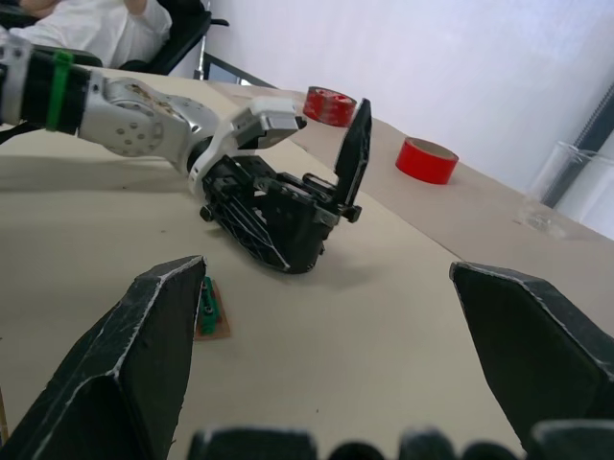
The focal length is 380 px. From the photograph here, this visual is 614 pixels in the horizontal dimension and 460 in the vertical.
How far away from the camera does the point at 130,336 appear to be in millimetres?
62

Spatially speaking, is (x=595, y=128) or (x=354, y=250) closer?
(x=354, y=250)

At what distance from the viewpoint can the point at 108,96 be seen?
0.303m

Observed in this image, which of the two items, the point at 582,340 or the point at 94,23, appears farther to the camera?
the point at 94,23

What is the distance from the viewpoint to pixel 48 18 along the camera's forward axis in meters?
1.249

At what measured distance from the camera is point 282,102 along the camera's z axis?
0.975 ft

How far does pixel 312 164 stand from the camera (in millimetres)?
523

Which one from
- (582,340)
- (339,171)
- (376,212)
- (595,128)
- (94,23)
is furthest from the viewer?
(94,23)

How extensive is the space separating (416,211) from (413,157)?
0.156 meters

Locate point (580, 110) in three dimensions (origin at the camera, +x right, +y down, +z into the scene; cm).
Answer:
(57.9, -26.0, 78.9)

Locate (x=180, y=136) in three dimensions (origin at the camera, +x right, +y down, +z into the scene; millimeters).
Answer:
(-116, -86, 334)

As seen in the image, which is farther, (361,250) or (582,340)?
(361,250)

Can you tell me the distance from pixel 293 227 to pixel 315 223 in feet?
0.057

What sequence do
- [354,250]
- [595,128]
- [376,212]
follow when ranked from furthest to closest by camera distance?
[595,128]
[376,212]
[354,250]

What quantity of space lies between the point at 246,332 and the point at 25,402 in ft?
0.358

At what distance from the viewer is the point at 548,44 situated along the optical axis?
0.810 m

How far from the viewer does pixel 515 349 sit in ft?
0.251

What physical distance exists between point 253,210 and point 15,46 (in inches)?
8.19

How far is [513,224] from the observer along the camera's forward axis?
546 mm

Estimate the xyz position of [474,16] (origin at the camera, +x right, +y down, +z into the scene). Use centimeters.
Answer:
(39.7, -52.1, 88.9)

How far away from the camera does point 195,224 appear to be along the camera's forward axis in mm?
316

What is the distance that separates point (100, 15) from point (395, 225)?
142.6cm

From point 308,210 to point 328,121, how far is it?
0.511 meters
